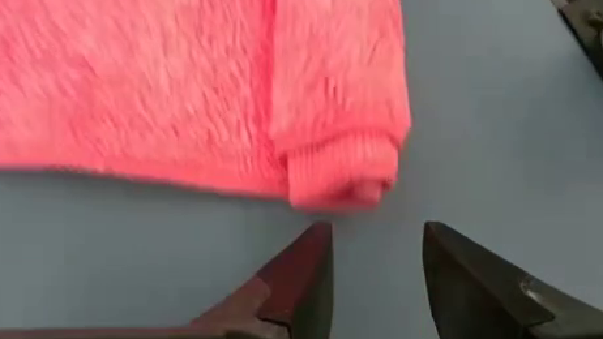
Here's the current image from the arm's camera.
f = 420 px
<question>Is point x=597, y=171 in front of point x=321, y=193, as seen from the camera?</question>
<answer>No</answer>
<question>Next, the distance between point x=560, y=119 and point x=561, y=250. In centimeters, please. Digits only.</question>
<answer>4.8</answer>
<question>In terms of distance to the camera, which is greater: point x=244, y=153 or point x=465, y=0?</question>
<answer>point x=465, y=0</answer>
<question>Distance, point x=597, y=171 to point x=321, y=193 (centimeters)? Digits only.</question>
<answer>10.2</answer>
